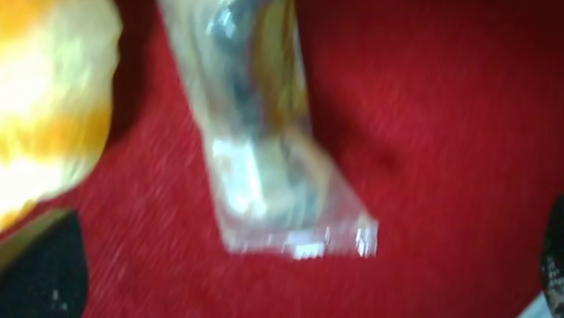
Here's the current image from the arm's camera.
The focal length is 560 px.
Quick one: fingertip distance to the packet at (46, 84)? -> 3.3 in.
